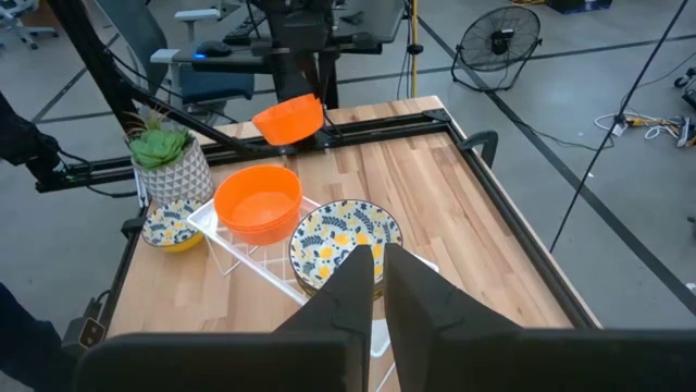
<question>Which one's nearer, pixel (166, 125) or pixel (401, 134)? Tell me briefly.</question>
<answer>The nearer one is pixel (166, 125).</answer>
<question>Which sits closer to the camera, pixel (639, 49) or pixel (505, 323), in this frame? Tell me briefly.</question>
<answer>The closer one is pixel (505, 323).</answer>
<question>Please estimate how far pixel (166, 125) lies from pixel (401, 134). Tell me briefly.</question>
<answer>Roughly 53.9 centimetres in a straight line.</answer>
